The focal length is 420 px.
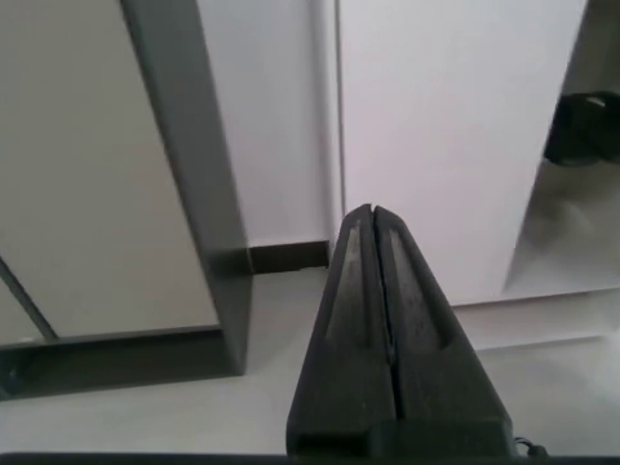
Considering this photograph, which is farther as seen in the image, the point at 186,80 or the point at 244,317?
the point at 244,317

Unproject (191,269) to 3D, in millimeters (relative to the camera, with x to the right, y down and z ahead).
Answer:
(-159, 50, 582)

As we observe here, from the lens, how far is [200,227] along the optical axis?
559 mm

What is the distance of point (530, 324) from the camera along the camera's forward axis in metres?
0.723

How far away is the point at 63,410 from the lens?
70.5 centimetres

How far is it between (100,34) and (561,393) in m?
0.789

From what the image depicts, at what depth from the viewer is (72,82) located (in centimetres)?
43.6

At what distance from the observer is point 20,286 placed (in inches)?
22.82

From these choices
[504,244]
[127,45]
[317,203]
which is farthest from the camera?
[317,203]

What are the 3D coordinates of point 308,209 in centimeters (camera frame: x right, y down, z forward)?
(-0.3, -4.4, 83.2)

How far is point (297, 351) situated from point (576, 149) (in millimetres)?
537

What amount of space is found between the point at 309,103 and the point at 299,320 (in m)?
0.389

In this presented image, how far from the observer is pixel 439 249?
1.914 ft

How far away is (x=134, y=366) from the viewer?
2.383 feet

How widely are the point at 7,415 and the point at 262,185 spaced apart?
56.3 cm

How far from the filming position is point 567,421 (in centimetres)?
61.7

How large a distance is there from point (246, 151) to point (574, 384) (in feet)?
2.234

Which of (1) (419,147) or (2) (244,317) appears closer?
(1) (419,147)

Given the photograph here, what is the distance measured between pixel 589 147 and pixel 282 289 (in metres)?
0.578

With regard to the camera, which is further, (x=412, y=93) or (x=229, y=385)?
(x=229, y=385)

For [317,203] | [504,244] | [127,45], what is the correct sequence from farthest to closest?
1. [317,203]
2. [504,244]
3. [127,45]

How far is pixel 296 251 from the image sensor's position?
0.874 m

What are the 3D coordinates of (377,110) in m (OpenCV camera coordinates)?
(0.074, -0.134, 0.461)
